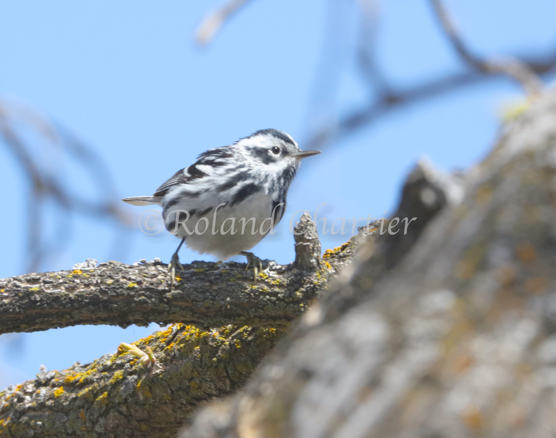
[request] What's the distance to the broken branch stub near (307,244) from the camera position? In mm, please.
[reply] About 397 millimetres from the camera.
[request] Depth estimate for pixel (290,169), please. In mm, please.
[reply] Depth: 490 millimetres.
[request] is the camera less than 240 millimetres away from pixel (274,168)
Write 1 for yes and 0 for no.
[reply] 0
